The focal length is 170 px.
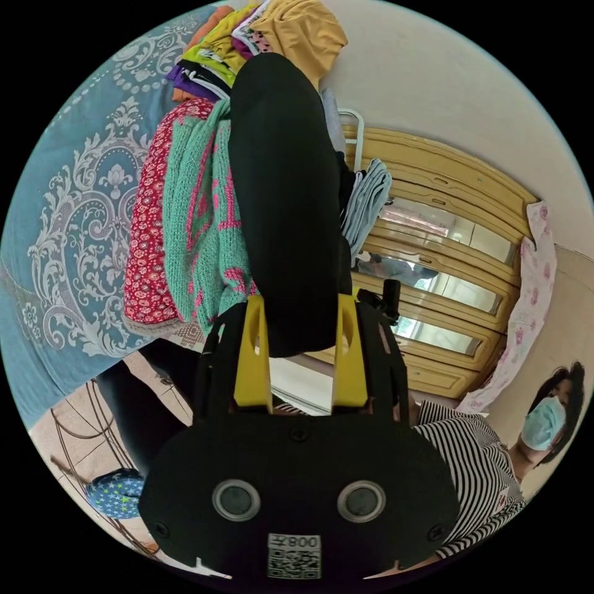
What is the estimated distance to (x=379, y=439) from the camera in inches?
1.72

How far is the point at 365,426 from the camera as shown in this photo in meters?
0.05

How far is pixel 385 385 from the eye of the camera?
66mm

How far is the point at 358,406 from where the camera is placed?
0.201 ft

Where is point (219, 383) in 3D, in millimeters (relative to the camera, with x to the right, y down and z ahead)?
(-36, 35, 67)

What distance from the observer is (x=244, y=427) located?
4.7 centimetres

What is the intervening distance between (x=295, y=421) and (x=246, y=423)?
1.7 centimetres

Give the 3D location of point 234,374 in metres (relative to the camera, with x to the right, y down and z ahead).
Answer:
(-0.030, 0.032, 0.072)

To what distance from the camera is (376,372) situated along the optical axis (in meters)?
0.07

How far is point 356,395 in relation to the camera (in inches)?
2.52

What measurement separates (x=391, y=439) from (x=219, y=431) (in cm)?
5.9

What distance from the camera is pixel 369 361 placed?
76mm

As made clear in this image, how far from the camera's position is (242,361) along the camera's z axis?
3.05 inches

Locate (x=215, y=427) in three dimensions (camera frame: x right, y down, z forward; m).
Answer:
(-0.029, 0.043, 0.047)
